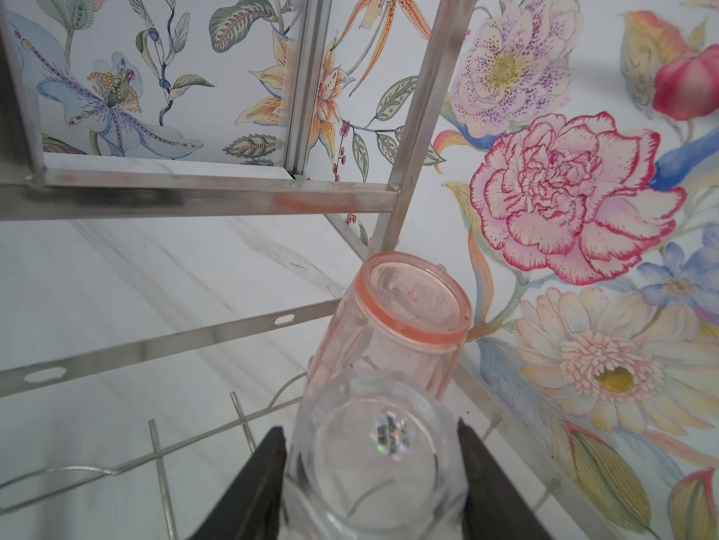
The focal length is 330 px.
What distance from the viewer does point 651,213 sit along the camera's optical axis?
0.222m

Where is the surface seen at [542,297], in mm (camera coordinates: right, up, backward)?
(161, -22, -286)

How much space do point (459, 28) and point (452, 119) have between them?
0.209 meters

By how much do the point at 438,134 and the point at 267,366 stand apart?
285 mm

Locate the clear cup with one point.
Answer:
[377,466]

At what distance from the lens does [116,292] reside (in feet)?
0.899

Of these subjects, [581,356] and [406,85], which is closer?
[581,356]

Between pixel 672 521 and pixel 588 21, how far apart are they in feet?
1.112

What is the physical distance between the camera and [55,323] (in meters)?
0.238

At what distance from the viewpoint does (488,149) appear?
0.316 meters

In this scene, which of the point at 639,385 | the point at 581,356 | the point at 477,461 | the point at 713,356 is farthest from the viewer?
the point at 581,356

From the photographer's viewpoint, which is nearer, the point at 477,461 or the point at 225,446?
the point at 477,461

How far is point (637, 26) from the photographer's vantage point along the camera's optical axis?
21.6cm

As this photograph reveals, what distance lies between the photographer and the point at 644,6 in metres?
0.211

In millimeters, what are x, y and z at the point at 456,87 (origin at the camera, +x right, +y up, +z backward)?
(103, 180, -336)

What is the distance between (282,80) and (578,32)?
0.448m

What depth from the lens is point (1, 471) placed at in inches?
6.69

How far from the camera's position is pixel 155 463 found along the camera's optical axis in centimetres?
18.9
